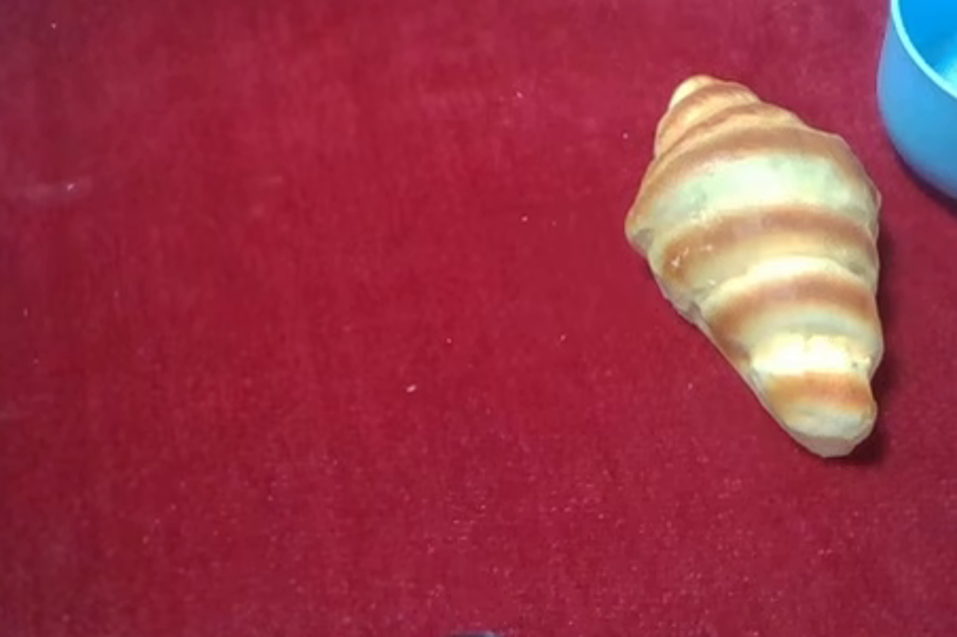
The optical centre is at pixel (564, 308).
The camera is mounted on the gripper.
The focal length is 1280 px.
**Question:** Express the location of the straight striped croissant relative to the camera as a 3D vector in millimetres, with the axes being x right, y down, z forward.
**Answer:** (59, -19, 384)

